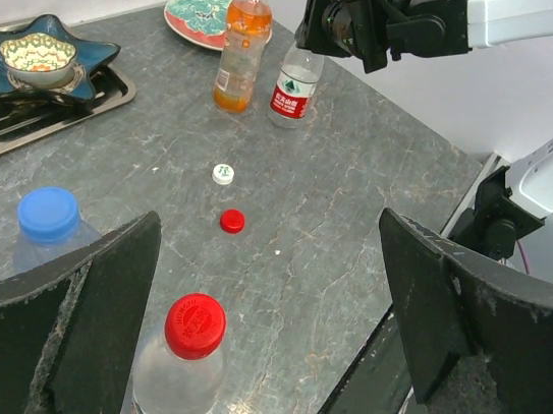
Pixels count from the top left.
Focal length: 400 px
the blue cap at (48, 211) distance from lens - 233 mm
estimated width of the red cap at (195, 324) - 31 mm
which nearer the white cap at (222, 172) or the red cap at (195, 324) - The red cap
